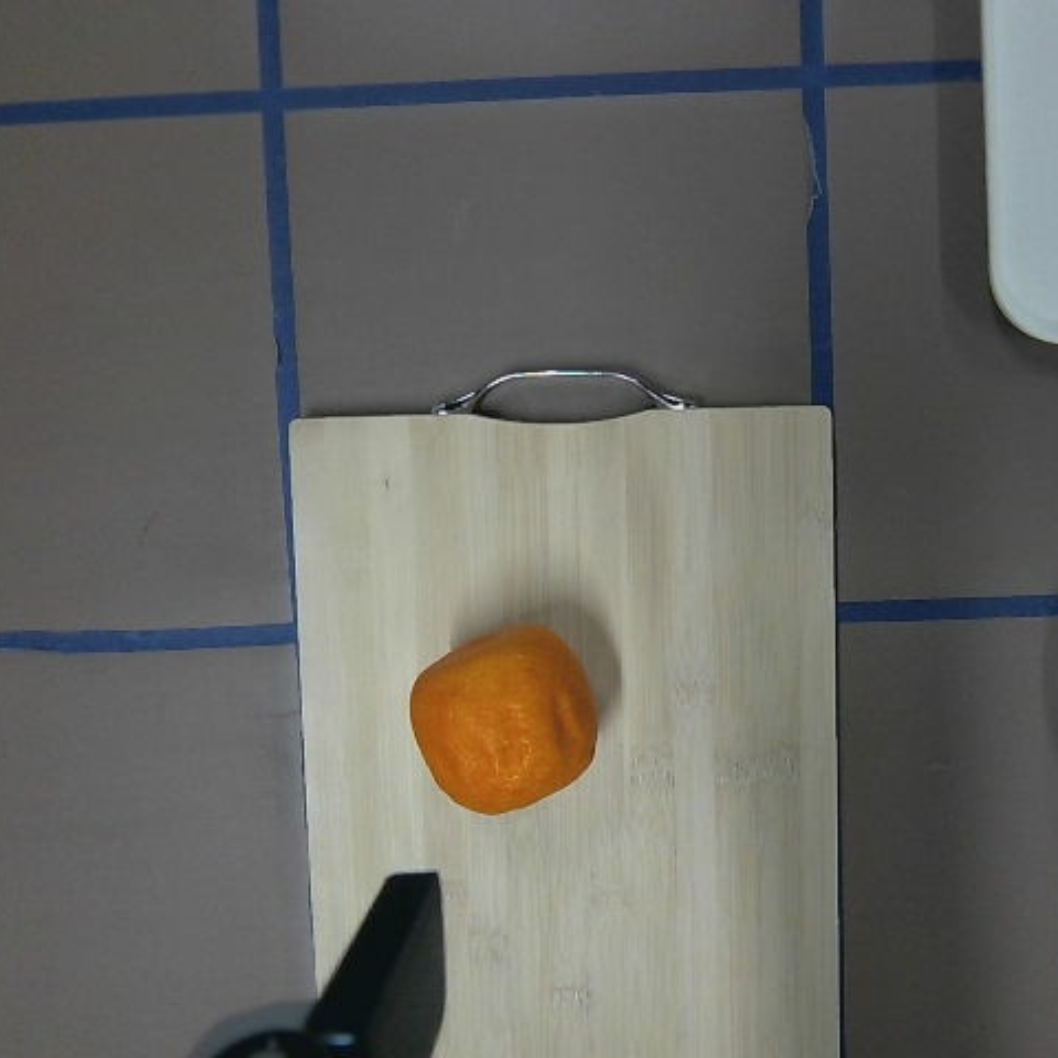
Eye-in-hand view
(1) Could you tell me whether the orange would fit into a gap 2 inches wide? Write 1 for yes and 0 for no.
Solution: 0
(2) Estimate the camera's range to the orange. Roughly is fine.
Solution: 16 inches.
